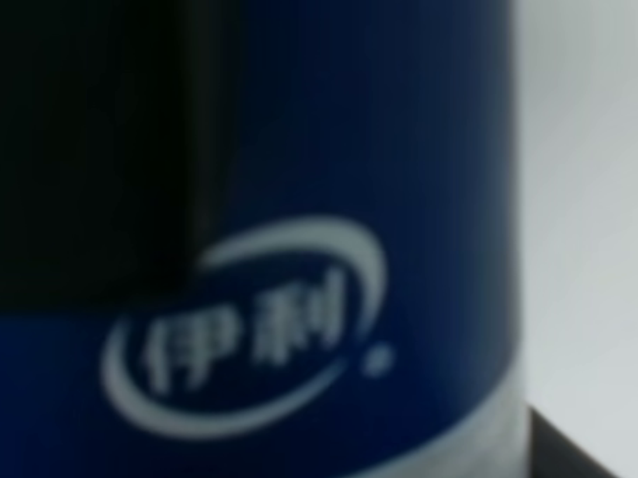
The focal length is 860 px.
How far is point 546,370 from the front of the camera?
0.312m

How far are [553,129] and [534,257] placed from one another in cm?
4.8

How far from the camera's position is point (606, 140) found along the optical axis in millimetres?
318

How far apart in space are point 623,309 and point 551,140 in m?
0.067

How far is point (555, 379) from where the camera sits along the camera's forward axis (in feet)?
1.024

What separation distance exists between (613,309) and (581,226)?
0.033 m

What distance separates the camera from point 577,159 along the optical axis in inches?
12.53

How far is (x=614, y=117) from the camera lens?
318 mm

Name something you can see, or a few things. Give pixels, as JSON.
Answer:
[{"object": "white oval logo", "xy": [246, 328]}]

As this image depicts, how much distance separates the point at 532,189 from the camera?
12.53 inches

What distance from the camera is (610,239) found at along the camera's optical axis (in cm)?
31.7

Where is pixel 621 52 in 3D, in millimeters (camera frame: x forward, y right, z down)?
(320, 112, -69)

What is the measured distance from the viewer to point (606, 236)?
31.7 cm

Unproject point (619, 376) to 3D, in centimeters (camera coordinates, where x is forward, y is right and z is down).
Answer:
(31.3, 11.0, 5.0)
